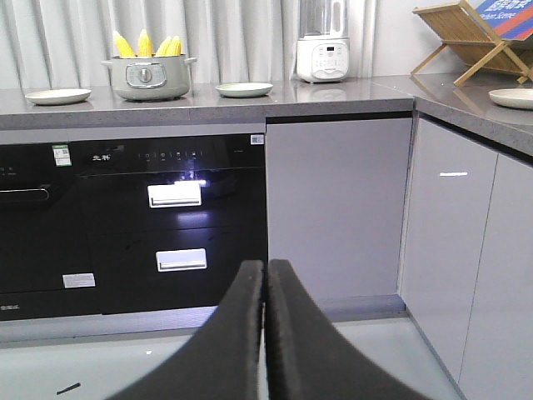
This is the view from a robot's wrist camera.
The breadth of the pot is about 0.12 meters.
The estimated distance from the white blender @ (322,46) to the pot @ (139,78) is 0.72 meters.
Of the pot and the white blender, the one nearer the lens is the pot.
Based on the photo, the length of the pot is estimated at 0.24 meters.
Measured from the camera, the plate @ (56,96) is 1.37 meters away.
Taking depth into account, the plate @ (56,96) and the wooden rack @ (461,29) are 1.42 meters apart.
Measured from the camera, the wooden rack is 1.48 meters away.
